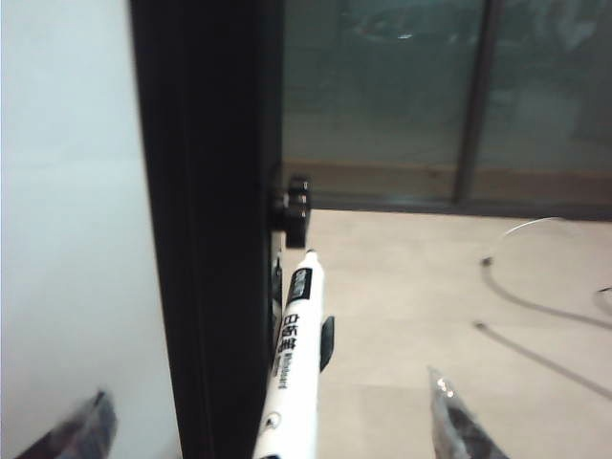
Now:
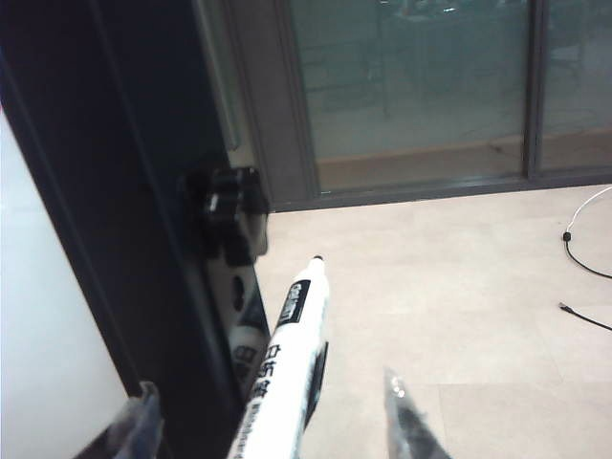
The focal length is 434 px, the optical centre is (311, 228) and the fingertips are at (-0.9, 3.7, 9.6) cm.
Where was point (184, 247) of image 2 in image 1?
[266, 228]
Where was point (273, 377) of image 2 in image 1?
[297, 336]
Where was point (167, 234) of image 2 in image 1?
[260, 218]
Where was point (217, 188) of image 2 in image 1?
[287, 190]
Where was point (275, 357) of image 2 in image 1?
[296, 322]
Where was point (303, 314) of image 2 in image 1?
[311, 293]
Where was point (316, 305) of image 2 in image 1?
[318, 288]
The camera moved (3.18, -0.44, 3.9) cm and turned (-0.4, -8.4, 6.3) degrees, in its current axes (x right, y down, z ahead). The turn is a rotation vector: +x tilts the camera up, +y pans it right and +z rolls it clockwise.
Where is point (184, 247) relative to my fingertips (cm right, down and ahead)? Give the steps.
In image 1: (266, 228)
Lens distortion: small
Corrected for the turn = (266, 228) rotated by (0.4, 8.4, -6.3) degrees = (330, 226)
Shift in x = 330 - 184 = 146 px
Pixels from centre = 330 - 311 = 19 px
Depth = (focal length * move right - pixels from centre * move ahead) / shift = (434 * 3.18 - 19 * 3.9) / 146 = (1380.12 - 74.1) / 146 = 1306.02 / 146 = 8.9 cm
Right of the camera = (x - centre x) * depth / focal length = (184 - 311) * 8.9 / 434 = -2.6 cm
Down from the camera = (y - centre y) * depth / focal length = (247 - 228) * 8.9 / 434 = 0.4 cm
Offset = (right, down, depth) - fingertips = (-2.6, 0.4, 8.9) - (-0.9, 3.7, 9.6) = (-1.7, -3.3, -0.7) cm
If I closed now, would that point be between the fingertips? no
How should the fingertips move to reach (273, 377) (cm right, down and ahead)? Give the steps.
In image 1: (297, 336)
Lens distortion: small
Corrected for the turn = (297, 336) rotated by (0.4, 8.4, -6.3) degrees = (373, 331)
Shift in x = 373 - 273 = 100 px
Pixels from centre = 373 - 311 = 62 px
Depth = (focal length * move right - pixels from centre * move ahead) / shift = (434 * 3.18 - 62 * 3.9) / 100 = (1380.12 - 241.8) / 100 = 1138.32 / 100 = 11.4 cm
Right of the camera = (x - centre x) * depth / focal length = (273 - 311) * 11.4 / 434 = -1.0 cm
Down from the camera = (y - centre y) * depth / focal length = (377 - 228) * 11.4 / 434 = 3.9 cm
Offset = (right, down, depth) - fingertips = (-1.0, 3.9, 11.4) - (-0.9, 3.7, 9.6) = (-0.1, 0.2, 1.8) cm
If I closed now, would that point be between the fingertips? maybe
